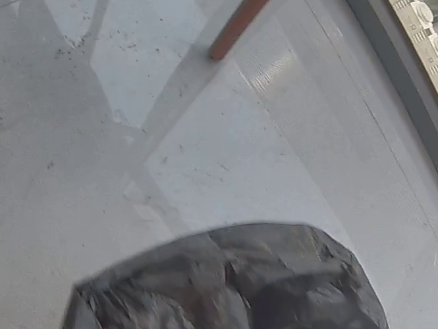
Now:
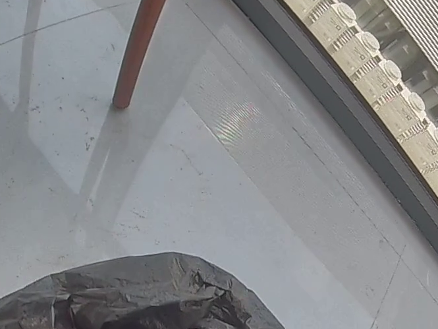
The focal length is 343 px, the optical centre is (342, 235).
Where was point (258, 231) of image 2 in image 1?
[321, 197]
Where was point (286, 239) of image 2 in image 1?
[343, 208]
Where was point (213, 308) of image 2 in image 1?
[331, 276]
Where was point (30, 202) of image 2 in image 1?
[120, 140]
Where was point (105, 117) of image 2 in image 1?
[199, 65]
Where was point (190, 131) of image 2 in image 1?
[271, 92]
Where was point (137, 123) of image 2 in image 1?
[225, 73]
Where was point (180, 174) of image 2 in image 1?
[259, 133]
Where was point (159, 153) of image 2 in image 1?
[243, 109]
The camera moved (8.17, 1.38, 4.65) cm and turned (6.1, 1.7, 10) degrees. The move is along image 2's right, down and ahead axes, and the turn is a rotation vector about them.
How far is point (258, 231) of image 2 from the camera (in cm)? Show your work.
In image 1: (321, 197)
Lens distortion: small
Corrected for the turn = (321, 197) rotated by (-6.1, -1.7, -10) degrees = (308, 239)
Disparity in x = 308 - 258 = 50 px
Pixels from centre = 308 - 342 = -34 px
Depth = (focal length · move right - pixels from centre · move ahead) / disparity = (343 · 8.17 - (-34) · 4.65) / 50 = (2802.31 - (-158.1)) / 50 = 2960.41 / 50 = 59.2 cm
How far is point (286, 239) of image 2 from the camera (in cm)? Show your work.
In image 1: (343, 208)
Lens distortion: small
Corrected for the turn = (343, 208) rotated by (-6.1, -1.7, -10) degrees = (331, 246)
Disparity in x = 331 - 286 = 45 px
Pixels from centre = 331 - 342 = -11 px
Depth = (focal length · move right - pixels from centre · move ahead) / disparity = (343 · 8.17 - (-11) · 4.65) / 45 = (2802.31 - (-51.15)) / 45 = 2853.46 / 45 = 63.4 cm
